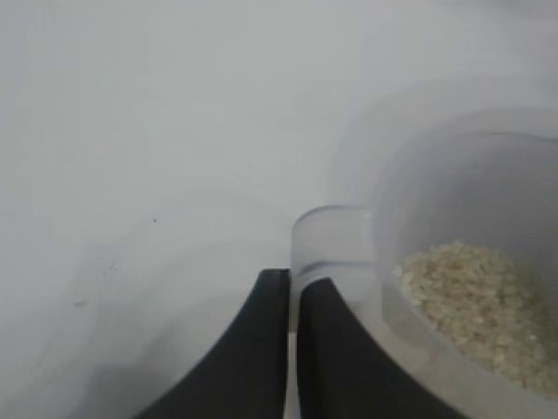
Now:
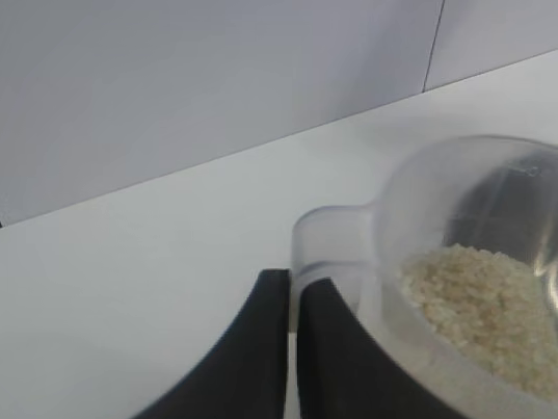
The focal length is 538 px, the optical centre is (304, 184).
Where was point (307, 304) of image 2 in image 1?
on the gripper
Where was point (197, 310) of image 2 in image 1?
[264, 125]
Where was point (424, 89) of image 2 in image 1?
out of view
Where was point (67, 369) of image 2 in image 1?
[98, 147]
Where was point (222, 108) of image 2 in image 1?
out of view
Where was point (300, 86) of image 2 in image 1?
out of view
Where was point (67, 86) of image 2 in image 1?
out of view
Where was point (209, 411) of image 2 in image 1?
on the gripper
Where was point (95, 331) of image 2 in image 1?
[138, 118]
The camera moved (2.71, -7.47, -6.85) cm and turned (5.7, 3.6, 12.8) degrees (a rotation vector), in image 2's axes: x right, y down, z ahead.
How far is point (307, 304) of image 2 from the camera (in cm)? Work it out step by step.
Same point in image 1: it moves with the camera, so can't triangulate
Estimated depth: about 10.1 cm
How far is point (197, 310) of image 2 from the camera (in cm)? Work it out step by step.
Same point in image 1: (264, 125)
Lens distortion: small
With the camera's turn undone = (264, 125) rotated by (-5.7, -3.6, -12.8) degrees = (224, 192)
Disparity in y = 192 - 310 = -118 px
Pixels from centre = 192 - 184 = 8 px
Depth = (focal length * move down - pixels from centre * move ahead) / disparity = (538 * (-7.47) - 8 * (-6.85)) / (-118) = (-4018.86 - (-54.8)) / (-118) = -3964.06 / (-118) = 33.6 cm
